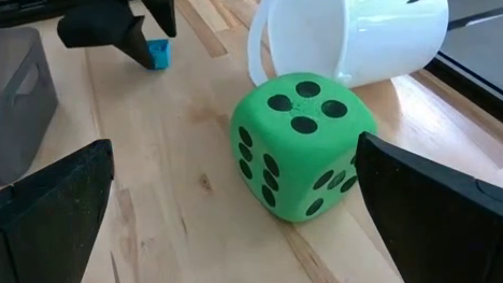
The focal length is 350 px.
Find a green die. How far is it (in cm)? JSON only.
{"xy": [301, 143], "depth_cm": 21.5}
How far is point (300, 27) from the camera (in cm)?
36.0
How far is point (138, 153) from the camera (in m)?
0.320
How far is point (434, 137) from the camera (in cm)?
31.2
